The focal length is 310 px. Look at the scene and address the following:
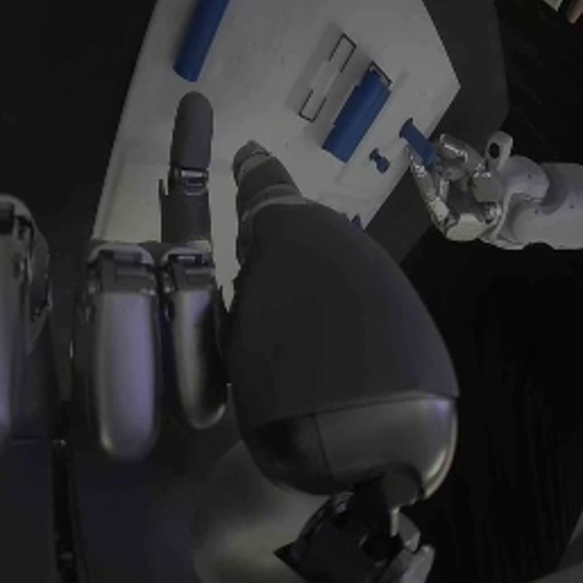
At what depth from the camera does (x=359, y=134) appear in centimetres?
22.2

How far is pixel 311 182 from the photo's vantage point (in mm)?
279

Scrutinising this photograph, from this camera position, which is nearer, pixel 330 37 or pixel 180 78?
pixel 180 78

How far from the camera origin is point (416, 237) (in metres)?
0.69

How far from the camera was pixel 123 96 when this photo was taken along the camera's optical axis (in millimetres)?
126

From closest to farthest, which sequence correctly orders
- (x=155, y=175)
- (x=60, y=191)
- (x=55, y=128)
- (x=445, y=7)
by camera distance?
(x=55, y=128), (x=60, y=191), (x=155, y=175), (x=445, y=7)

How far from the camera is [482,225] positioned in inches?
14.83

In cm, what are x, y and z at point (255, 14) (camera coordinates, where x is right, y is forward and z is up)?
(-1.5, 13.6, 12.0)

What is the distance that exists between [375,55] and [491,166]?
240 mm

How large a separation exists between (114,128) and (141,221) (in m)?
0.07

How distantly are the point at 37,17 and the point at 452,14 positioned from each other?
1.132 ft

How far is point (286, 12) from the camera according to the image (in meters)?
0.14

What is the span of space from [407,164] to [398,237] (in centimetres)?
23.0

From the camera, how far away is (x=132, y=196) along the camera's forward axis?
17.2 cm

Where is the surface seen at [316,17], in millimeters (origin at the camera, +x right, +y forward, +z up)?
(22, 158, 134)

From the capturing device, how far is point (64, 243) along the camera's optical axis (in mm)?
163

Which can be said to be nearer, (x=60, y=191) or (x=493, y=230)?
(x=60, y=191)

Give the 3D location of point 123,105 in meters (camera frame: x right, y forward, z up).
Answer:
(-0.086, 0.128, 0.077)

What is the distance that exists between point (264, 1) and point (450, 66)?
26.9 cm

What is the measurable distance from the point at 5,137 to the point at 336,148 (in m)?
0.22

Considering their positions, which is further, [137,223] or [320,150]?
[320,150]

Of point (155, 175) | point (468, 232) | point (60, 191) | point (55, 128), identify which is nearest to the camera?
point (55, 128)

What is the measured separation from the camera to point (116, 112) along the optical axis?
0.423ft
